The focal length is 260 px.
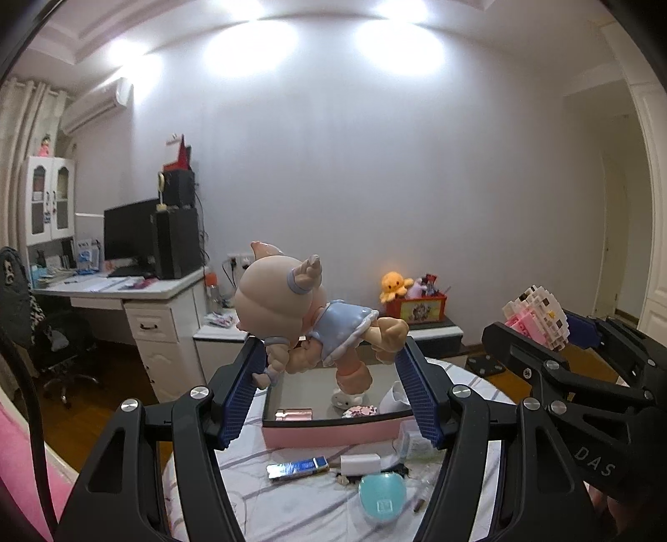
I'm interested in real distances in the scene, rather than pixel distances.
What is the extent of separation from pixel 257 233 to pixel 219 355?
0.705 meters

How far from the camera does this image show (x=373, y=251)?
146.9 centimetres

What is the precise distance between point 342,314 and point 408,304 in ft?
4.323

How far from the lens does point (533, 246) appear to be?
1505 millimetres

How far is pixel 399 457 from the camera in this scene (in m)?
0.263

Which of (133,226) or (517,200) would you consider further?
(517,200)

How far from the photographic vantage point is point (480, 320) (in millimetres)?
1613

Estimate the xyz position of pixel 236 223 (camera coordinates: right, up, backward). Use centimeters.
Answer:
(-52.5, 29.5, -139.9)

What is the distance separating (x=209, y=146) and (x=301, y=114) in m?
0.584

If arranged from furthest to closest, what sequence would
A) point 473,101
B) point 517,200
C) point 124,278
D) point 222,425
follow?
1. point 517,200
2. point 473,101
3. point 124,278
4. point 222,425

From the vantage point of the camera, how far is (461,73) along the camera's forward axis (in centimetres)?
122.2

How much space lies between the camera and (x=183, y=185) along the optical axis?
113.4 centimetres

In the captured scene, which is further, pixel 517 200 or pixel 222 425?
pixel 517 200

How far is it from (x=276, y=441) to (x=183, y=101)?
6.124 ft

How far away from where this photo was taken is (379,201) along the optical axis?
1408 mm

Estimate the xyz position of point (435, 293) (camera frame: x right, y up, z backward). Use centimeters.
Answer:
(62.8, -10.8, -140.2)

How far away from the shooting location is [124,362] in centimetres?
142.5
